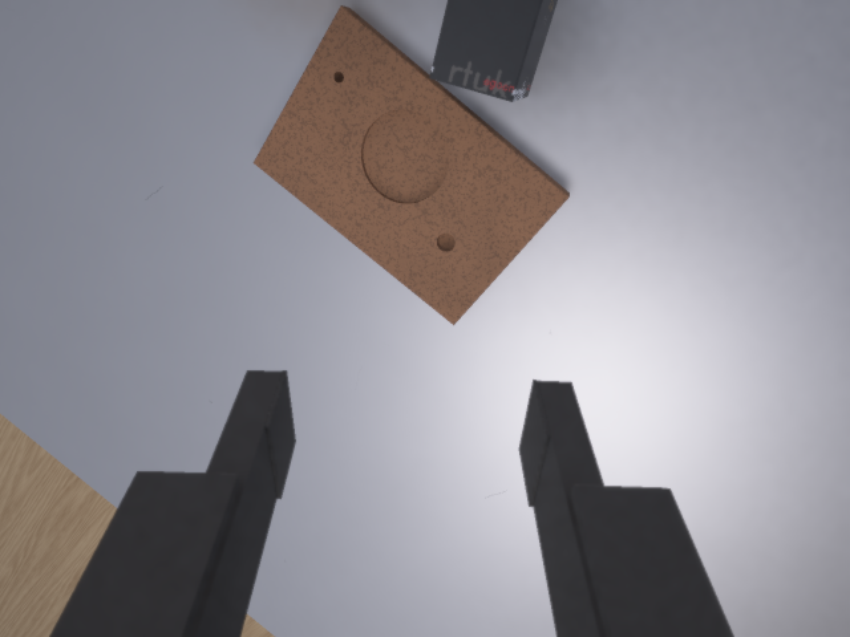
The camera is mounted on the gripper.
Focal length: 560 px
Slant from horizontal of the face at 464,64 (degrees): 0
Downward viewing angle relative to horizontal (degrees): 63
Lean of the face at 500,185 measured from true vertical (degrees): 90
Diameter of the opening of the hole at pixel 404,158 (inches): 1.7
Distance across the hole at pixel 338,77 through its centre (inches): 0.2
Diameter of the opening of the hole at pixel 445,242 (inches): 0.4
